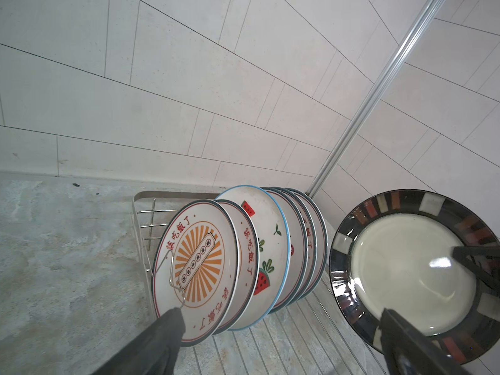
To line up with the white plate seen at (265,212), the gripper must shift left.
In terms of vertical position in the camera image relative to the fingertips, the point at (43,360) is further down.
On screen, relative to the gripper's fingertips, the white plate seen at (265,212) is higher.
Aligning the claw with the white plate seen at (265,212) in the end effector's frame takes 2.2cm to the left and 7.7cm down.
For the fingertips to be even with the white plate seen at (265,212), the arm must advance 22.3cm.
